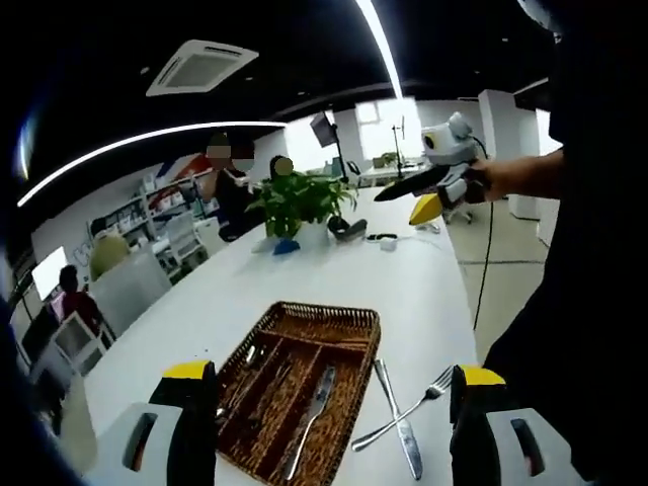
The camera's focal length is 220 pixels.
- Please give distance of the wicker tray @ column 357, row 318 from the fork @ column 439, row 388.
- ~8.6 inches.
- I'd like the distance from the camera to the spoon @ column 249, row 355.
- ~15.4 inches.
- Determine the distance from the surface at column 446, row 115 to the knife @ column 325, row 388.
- ~224.5 inches.
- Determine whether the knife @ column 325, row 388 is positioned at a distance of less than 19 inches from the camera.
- Yes.
